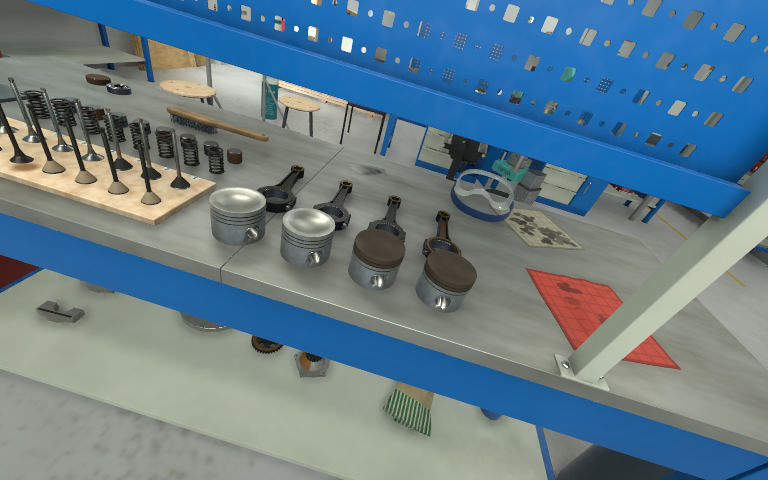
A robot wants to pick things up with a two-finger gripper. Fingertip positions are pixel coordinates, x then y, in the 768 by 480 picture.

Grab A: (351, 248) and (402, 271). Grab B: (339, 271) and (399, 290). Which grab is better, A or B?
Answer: A

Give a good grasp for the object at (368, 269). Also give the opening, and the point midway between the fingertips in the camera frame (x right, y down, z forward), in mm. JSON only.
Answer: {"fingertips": [[348, 251], [402, 268]], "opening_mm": 90, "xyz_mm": [-13, 32, 486]}

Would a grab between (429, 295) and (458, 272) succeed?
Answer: No

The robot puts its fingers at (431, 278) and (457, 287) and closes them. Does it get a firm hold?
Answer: No

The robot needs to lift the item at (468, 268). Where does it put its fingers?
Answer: [[418, 269], [470, 295]]

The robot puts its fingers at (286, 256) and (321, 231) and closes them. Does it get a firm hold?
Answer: No

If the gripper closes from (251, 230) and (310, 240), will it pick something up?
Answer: No

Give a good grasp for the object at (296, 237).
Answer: [[277, 234], [335, 242]]

